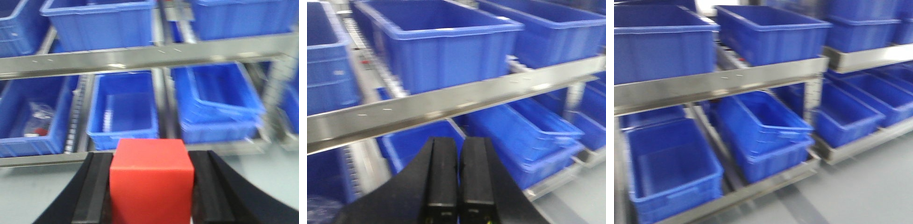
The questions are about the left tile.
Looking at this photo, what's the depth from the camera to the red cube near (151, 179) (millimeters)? The camera is 93 mm from the red cube near (151, 179).
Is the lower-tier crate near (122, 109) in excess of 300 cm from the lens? no
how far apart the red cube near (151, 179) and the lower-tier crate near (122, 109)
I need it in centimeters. About 129.0 cm.
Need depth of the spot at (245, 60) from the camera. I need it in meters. About 0.850 m.
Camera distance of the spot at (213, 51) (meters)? Estimated at 0.870 m.
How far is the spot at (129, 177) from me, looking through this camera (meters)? 0.093 m or so.
